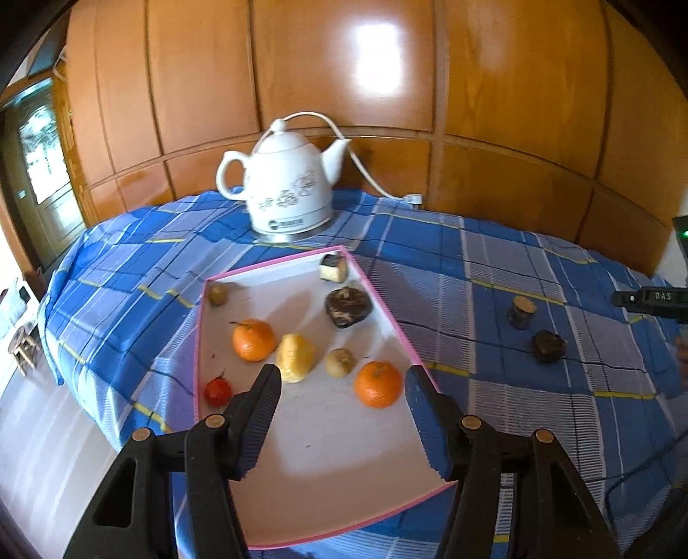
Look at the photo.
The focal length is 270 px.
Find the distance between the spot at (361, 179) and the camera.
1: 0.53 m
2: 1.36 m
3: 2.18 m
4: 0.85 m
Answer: 1: 0.53 m
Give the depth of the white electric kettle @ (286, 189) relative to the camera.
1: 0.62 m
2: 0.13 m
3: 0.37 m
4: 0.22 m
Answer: 3: 0.37 m
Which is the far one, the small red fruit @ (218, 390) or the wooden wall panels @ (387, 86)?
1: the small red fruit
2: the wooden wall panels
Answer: 2: the wooden wall panels
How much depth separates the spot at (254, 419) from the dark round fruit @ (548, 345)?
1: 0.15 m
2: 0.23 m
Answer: 1: 0.15 m
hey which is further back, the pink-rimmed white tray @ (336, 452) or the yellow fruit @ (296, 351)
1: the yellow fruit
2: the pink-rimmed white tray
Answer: 1: the yellow fruit
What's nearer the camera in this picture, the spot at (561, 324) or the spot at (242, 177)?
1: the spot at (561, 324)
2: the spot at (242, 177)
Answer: 1: the spot at (561, 324)
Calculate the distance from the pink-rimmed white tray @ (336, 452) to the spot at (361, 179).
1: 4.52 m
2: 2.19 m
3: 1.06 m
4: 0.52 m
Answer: 4: 0.52 m
